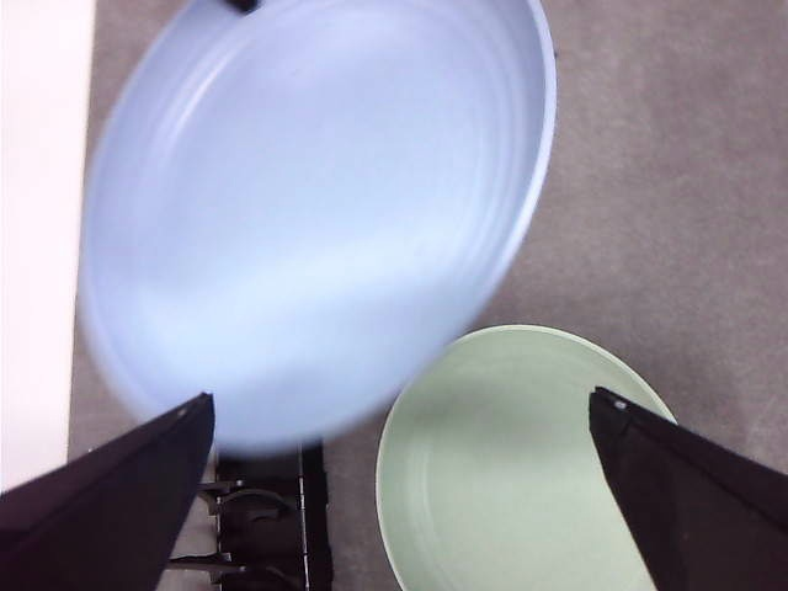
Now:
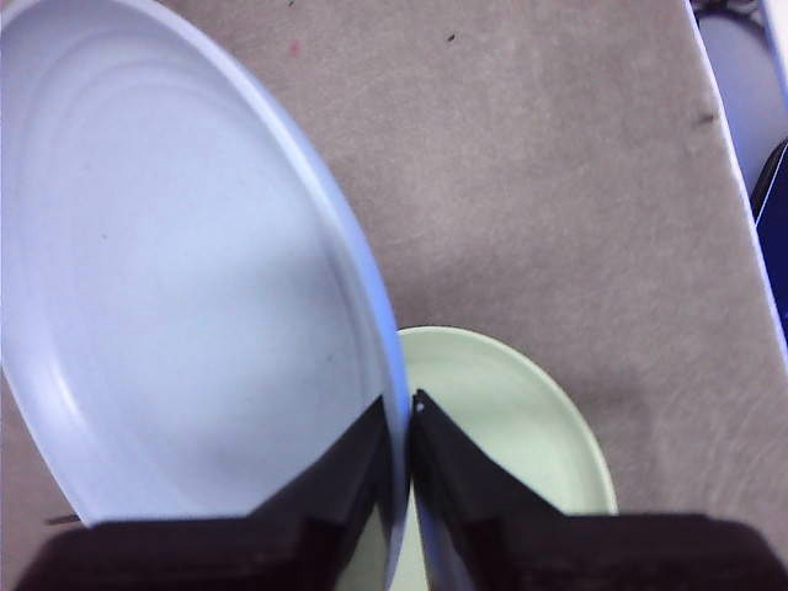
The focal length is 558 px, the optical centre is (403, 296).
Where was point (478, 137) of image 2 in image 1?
[576, 147]
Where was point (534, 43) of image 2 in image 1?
[638, 60]
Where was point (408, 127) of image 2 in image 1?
hidden
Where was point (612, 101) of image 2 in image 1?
[715, 115]
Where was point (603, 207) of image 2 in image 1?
[702, 216]
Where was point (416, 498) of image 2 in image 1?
on the gripper
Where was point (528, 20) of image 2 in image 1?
[632, 38]
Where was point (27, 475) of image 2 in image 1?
hidden
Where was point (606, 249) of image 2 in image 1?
[703, 257]
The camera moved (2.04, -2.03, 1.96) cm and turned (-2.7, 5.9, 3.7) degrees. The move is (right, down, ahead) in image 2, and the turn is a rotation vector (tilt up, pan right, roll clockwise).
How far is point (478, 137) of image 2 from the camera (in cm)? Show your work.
Same point in image 1: (576, 147)
Lens distortion: small
Corrected for the turn = (576, 147) rotated by (2.7, -5.9, -3.7) degrees = (506, 114)
Shift in x = 506 - 478 = 28 px
Pixels from centre = 506 - 403 = 103 px
Depth = (focal length * move right - pixels from centre * move ahead) / shift = (558 * 2.04 - 103 * 1.96) / 28 = (1138.32 - 201.88) / 28 = 936.44 / 28 = 33.4 cm
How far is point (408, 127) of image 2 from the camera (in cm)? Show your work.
Same point in image 1: hidden, so can't triangulate
Depth ≈ 36.6 cm
